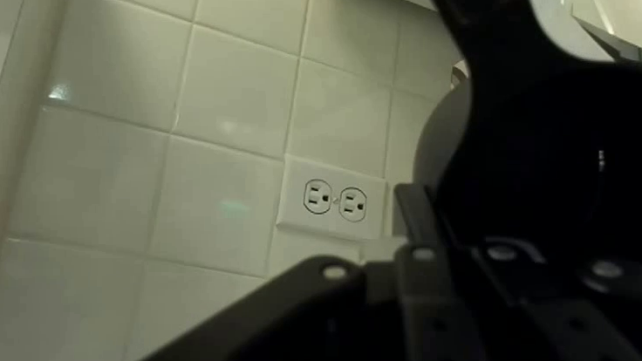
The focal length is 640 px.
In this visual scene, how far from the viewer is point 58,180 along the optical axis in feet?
1.837

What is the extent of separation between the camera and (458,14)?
147mm

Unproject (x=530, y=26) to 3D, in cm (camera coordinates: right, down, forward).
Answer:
(4.9, -3.6, 14.9)

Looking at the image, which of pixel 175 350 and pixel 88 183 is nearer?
pixel 175 350

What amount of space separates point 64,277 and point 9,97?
0.278 meters

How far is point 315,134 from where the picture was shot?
0.662 meters

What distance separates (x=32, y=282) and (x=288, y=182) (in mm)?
247

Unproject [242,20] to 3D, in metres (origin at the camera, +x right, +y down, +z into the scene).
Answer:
(-0.080, -0.165, 0.650)

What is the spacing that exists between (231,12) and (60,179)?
0.235 m

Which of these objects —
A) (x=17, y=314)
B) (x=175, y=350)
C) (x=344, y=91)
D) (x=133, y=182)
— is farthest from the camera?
(x=344, y=91)

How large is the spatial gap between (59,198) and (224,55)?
20.8cm

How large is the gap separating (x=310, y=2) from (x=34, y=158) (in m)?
0.321

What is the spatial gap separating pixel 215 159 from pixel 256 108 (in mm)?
68

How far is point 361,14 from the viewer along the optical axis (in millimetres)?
706

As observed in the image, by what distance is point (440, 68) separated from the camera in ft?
2.423

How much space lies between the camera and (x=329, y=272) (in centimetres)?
12.0

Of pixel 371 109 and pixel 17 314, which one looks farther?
pixel 371 109

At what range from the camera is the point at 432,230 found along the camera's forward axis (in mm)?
140

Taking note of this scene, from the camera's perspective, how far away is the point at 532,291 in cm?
11.1

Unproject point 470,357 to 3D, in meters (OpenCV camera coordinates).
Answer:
(0.021, 0.025, 0.091)

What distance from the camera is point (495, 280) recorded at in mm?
119

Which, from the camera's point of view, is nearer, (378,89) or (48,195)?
(48,195)

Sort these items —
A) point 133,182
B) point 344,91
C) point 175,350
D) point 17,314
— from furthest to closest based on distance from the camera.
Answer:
point 344,91 → point 133,182 → point 17,314 → point 175,350
